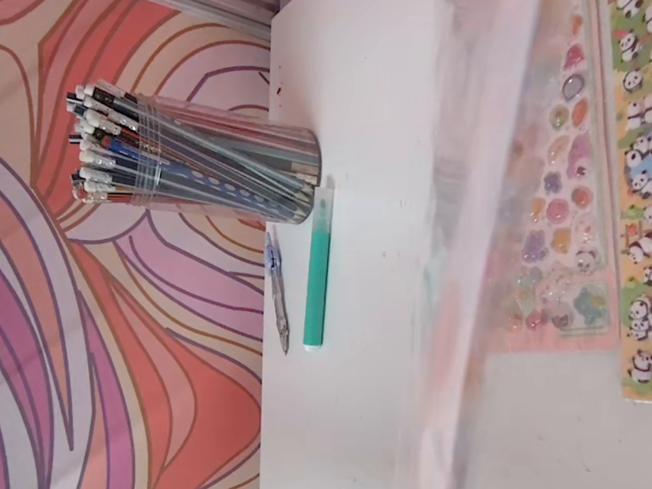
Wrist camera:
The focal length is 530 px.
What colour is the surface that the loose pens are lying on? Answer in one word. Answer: White
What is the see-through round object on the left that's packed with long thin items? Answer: A container of pencils
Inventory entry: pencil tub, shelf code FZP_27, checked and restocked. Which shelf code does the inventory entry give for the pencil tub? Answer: FZP_27
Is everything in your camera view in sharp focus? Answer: No, parts are blurry
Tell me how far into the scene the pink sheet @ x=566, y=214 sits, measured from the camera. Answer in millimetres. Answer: 257 mm
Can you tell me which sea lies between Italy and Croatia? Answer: The Adriatic Sea lies between Italy and Croatia.
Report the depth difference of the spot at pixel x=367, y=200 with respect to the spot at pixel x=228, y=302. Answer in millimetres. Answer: -204 mm
